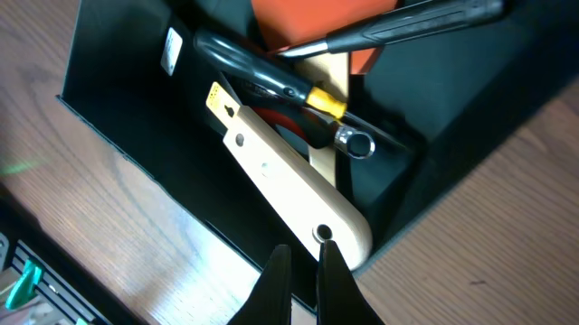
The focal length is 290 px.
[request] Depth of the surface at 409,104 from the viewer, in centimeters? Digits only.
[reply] 18.6
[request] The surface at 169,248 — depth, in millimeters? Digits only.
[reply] 290
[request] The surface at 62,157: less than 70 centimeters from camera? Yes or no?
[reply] Yes.
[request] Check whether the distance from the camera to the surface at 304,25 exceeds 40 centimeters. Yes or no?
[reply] No.
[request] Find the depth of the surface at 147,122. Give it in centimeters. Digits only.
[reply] 20.0
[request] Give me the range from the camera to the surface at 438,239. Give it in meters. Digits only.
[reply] 0.206
